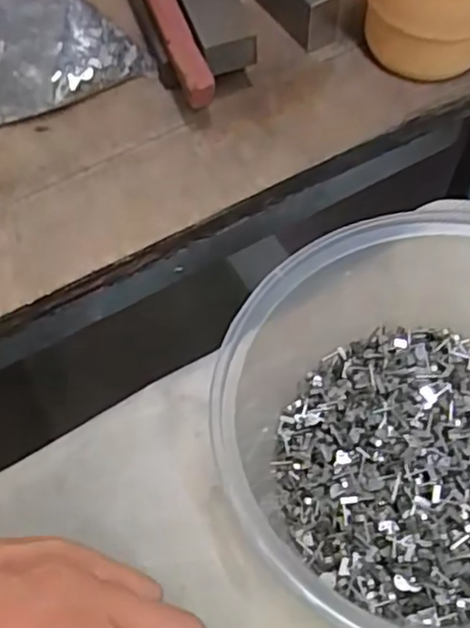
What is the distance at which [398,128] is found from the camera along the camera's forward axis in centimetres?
31.3

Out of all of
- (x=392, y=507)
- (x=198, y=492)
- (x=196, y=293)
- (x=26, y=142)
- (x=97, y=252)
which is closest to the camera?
(x=392, y=507)

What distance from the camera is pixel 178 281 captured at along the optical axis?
1.152ft

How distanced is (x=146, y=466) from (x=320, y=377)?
0.08 m

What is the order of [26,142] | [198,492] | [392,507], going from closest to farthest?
[392,507] < [198,492] < [26,142]

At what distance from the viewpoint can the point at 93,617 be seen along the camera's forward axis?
0.18 meters

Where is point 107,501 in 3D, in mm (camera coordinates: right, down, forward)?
(-49, 72, 255)

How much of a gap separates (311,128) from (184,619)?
0.699 feet

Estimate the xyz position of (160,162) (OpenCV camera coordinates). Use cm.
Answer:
(-3.3, -6.6, 30.8)

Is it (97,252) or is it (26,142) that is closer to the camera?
(97,252)

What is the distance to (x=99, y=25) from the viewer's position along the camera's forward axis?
0.32 m

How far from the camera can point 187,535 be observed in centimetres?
24.7

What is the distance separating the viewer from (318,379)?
253 millimetres

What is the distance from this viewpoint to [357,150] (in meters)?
0.31

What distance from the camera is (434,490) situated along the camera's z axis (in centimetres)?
21.6

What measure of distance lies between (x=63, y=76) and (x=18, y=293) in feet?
0.35

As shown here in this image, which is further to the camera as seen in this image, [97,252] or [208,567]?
[97,252]

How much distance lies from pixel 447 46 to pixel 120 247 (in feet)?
0.54

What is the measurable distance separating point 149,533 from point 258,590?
0.150ft

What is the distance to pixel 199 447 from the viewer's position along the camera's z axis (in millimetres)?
265

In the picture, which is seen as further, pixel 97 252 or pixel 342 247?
pixel 97 252

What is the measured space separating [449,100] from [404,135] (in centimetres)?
2.5

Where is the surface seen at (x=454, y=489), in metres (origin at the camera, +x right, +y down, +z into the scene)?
(0.071, 0.057, 0.216)
